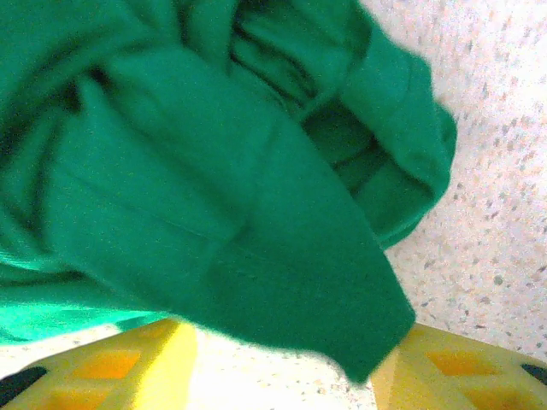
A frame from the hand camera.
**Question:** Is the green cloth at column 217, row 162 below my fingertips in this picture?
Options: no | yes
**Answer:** no

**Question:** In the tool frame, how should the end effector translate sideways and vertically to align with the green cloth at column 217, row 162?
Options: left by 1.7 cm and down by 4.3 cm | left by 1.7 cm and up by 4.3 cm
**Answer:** left by 1.7 cm and up by 4.3 cm

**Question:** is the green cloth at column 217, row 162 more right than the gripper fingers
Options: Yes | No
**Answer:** No

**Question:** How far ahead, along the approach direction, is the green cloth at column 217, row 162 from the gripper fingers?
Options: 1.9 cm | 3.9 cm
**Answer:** 1.9 cm

